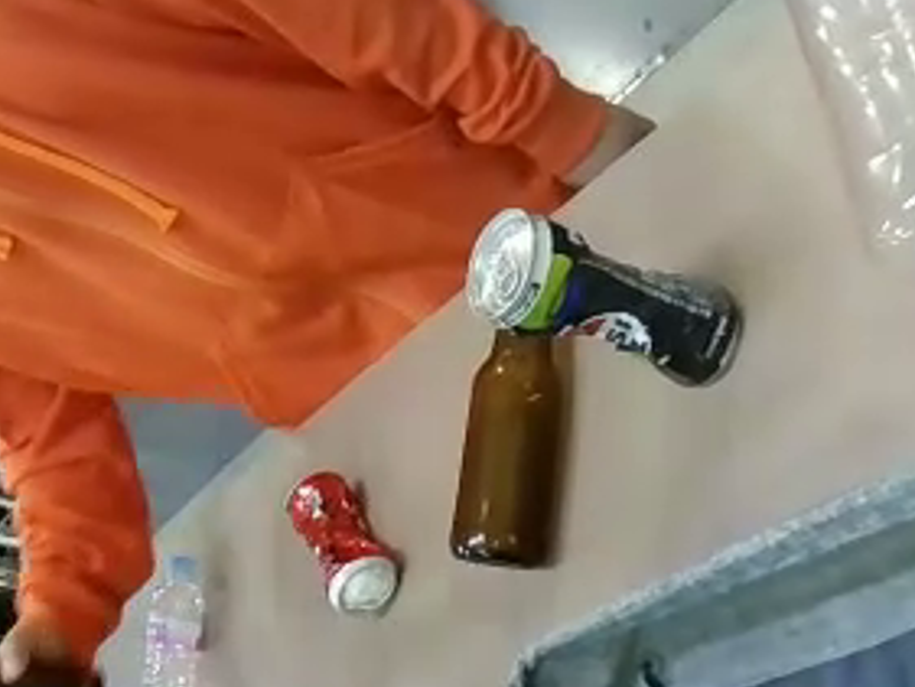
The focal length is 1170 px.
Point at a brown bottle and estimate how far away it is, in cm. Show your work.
Location: (503, 522)
Endpoints: (465, 445), (563, 454)
Span in the image = sqrt((563 - 465)^2 + (454 - 445)^2) = 98 px
Real span: about 5.7 cm
Depth = focal length * real span / span in the image = 1170 * 5.7 / 98 = 68.1 cm
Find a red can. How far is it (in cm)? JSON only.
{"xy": [327, 512], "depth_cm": 86.3}
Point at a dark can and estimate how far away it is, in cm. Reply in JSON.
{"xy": [538, 278], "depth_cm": 51.6}
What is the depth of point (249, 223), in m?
0.847
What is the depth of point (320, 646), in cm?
90.7
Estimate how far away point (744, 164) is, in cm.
58.8
